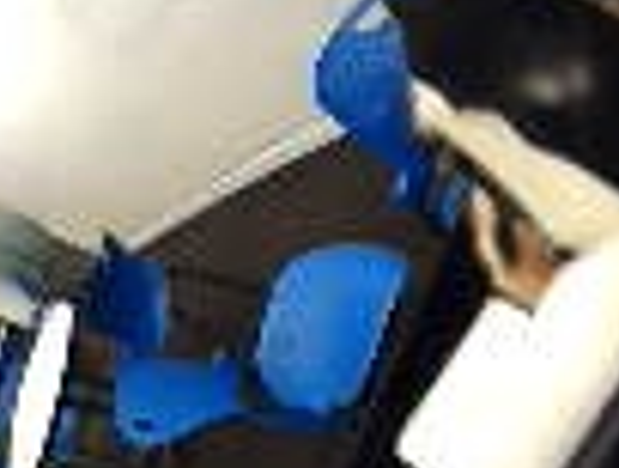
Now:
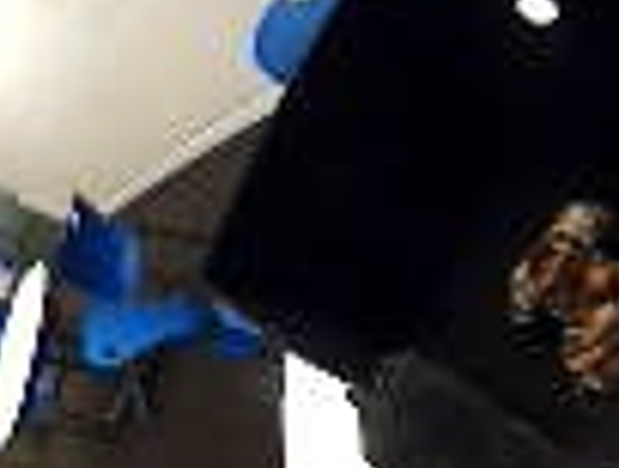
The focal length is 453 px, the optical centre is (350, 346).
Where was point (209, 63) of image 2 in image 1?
[252, 94]
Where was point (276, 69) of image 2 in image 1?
[332, 103]
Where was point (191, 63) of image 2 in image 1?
[232, 94]
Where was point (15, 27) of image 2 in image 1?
[46, 52]
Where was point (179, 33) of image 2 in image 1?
[217, 64]
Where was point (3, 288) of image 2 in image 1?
[27, 316]
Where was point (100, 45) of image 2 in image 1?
[134, 74]
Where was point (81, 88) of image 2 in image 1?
[115, 118]
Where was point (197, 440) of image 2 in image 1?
out of view
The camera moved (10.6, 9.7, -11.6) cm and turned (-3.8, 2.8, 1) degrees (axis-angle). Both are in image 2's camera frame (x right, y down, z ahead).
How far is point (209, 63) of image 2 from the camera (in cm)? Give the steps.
Match in image 1: (252, 94)
Lens distortion: too large to triangulate
Estimated depth ≈ 223.1 cm
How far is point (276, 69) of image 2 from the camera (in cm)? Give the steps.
Match in image 1: (332, 103)
Lens distortion: too large to triangulate
Estimated depth ≈ 94.8 cm
